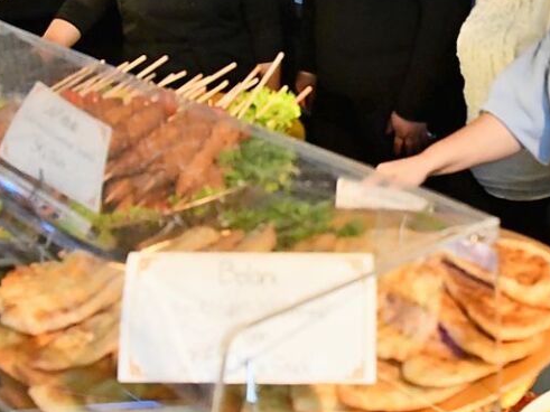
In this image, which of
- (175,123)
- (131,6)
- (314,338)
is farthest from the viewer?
(131,6)

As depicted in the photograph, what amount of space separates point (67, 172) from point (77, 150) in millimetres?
34

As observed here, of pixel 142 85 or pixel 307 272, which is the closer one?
pixel 307 272

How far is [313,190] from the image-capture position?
1.55m

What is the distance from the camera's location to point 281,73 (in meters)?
4.69

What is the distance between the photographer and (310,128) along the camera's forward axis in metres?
4.12

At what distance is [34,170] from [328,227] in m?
0.49

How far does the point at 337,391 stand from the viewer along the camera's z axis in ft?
4.14

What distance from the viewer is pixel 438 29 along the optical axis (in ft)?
11.7

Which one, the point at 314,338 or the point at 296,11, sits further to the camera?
the point at 296,11

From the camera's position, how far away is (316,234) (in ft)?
4.70

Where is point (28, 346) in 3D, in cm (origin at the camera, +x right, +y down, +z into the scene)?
(-30, 17, 149)

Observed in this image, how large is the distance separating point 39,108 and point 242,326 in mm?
694

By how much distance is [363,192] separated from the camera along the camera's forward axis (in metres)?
1.50

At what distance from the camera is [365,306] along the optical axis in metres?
1.28

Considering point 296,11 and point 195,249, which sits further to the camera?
point 296,11

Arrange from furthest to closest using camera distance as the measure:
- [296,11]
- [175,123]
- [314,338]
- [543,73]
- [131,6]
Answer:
[296,11] > [131,6] > [543,73] > [175,123] > [314,338]

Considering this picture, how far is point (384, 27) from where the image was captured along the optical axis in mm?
3696

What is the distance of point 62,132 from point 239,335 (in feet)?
1.95

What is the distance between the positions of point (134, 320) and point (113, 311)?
58mm

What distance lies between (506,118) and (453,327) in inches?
48.3

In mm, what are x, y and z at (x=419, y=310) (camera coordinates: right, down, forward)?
(161, 116, 1329)

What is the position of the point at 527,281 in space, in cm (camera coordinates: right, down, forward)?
(31, 9, 146)
